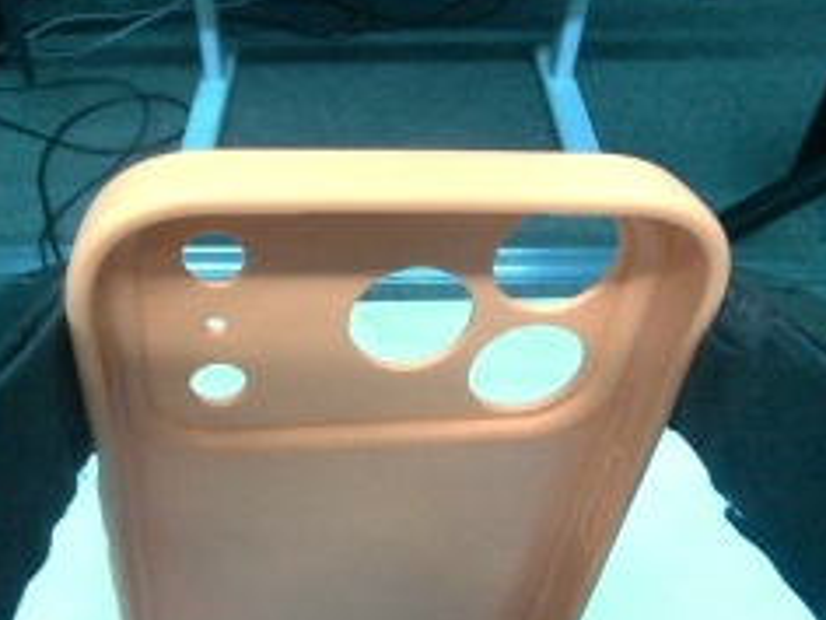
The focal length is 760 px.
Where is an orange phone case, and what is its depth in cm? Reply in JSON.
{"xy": [365, 520], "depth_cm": 10.4}
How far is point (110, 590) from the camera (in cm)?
27.4
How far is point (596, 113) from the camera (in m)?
1.56
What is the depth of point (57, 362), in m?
0.08
